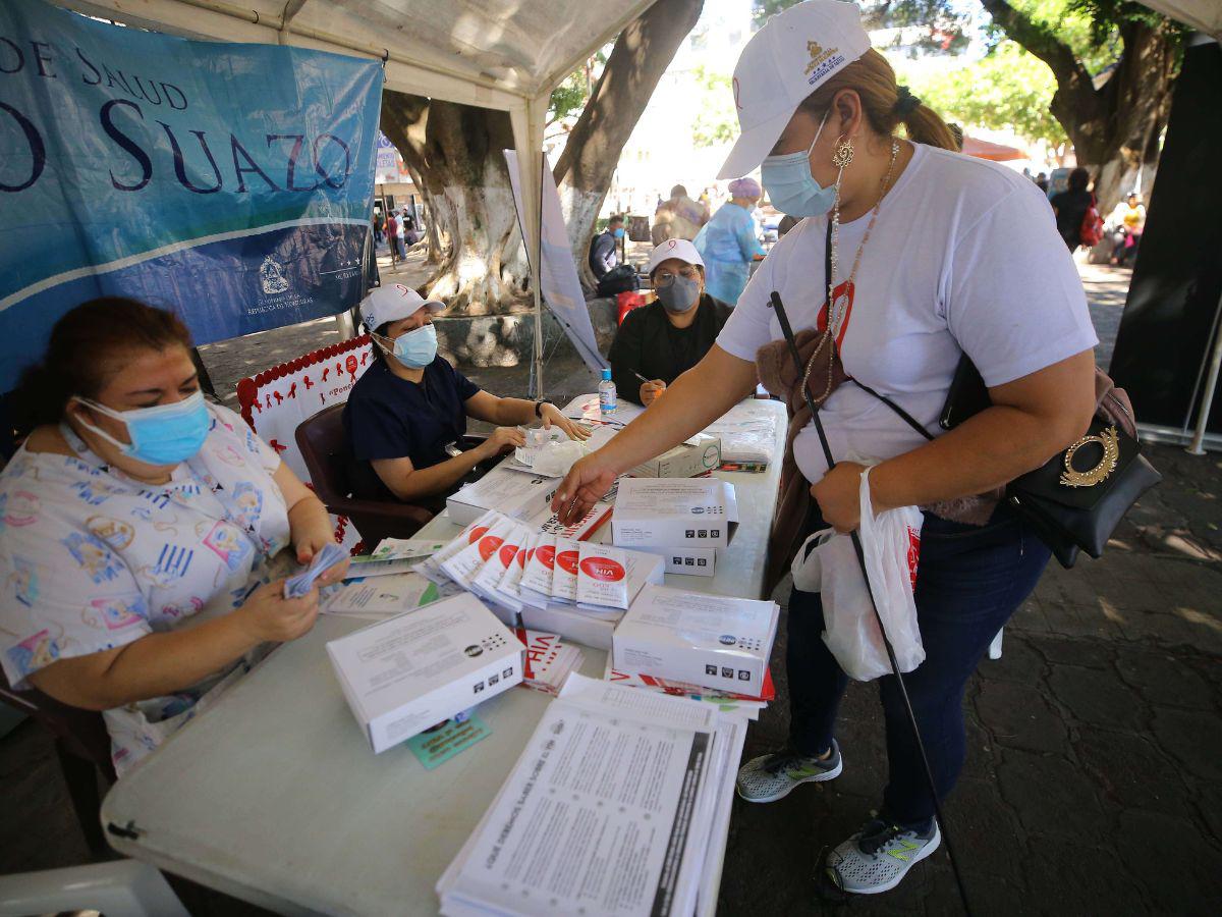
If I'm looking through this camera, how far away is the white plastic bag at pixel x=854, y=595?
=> 97.0 centimeters.
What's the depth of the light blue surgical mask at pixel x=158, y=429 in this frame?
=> 94.5 centimeters.
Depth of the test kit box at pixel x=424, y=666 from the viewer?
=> 83.0 centimeters.
